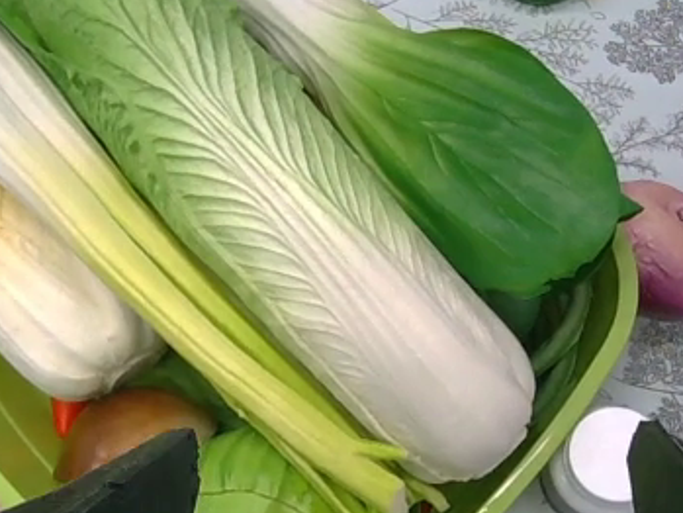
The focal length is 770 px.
Any idea how far the spot at (16, 304) is from the spot at (273, 463) (inches)? Just the number.
Answer:
5
Which of these two is further from the camera: the spot at (288, 253), the spot at (582, 51)?
Answer:
spot at (582, 51)
distance from camera to the spot at (458, 373) (inches)? Just the number.
Answer:
11
Distance of the spot at (458, 373) relative to the spot at (243, 504) (inches)? Just the number.
Answer:
4
The spot at (623, 512) from the spot at (288, 253), distance (inches)? Just the number.
Answer:
7
Checking: how far is the spot at (273, 463) from my camera right now (inches)? Just the number.
Answer:
12
Next: depth of the spot at (16, 304) minus depth of the spot at (623, 512). (in inches) Just the number.
Answer:
2
What's the camera depth reading for the spot at (243, 504) (inches)? Just the number.
Answer:
12
